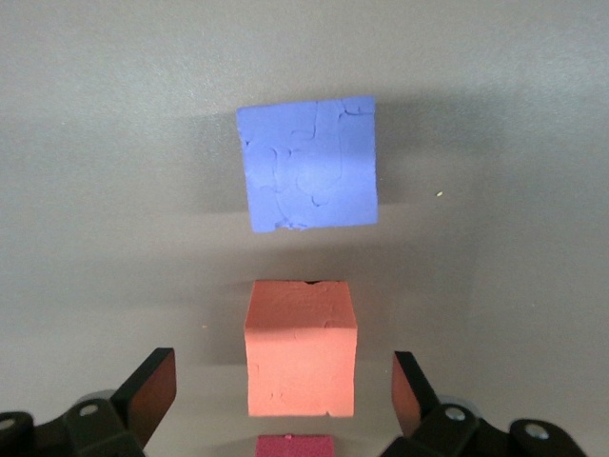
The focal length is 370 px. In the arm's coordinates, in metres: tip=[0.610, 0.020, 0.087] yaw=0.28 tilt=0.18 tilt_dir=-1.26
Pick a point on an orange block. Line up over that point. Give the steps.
Orange block: pixel (300, 352)
Going straight down, the gripper lands at: (287, 331)
Gap right in the picture ≈ 0.006 m
Gap up in the picture ≈ -0.013 m
Picture right, in the arm's axes = (cos(yaw), sin(yaw)) = (cos(0.28), sin(0.28)) = (0.961, 0.276)
Picture up, in the arm's axes = (-sin(yaw), cos(yaw)) = (-0.276, 0.961)
Move = gap right * picture right + gap up * picture up = 0.006 * (0.961, 0.276) + (-0.013) * (-0.276, 0.961) = (0.009, -0.011) m
Goal = tip + move = (0.610, 0.020) + (0.009, -0.011) = (0.619, 0.009) m
Length of the move = sqrt(0.009^2 + (-0.011)^2) = 0.014 m
Already lined up (within 0.02 m)? 0.014 < 0.02, so yes
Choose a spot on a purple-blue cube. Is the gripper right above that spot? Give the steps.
Purple-blue cube: pixel (309, 164)
Going straight down, the gripper lands at: (287, 331)
Gap right in the picture ≈ 0.013 m
Gap up in the picture ≈ 0.088 m
Picture right, in the arm's axes = (cos(yaw), sin(yaw)) = (cos(0.28), sin(0.28)) = (0.961, 0.276)
Picture up, in the arm's axes = (-sin(yaw), cos(yaw)) = (-0.276, 0.961)
Move = gap right * picture right + gap up * picture up = 0.013 * (0.961, 0.276) + 0.088 * (-0.276, 0.961) = (-0.012, 0.088) m
Goal = tip + move = (0.610, 0.020) + (-0.012, 0.088) = (0.598, 0.108) m
Length of the move = sqrt((-0.012)^2 + 0.088^2) = 0.089 m
Lined up (within 0.02 m)? 0.089 >= 0.02, so no
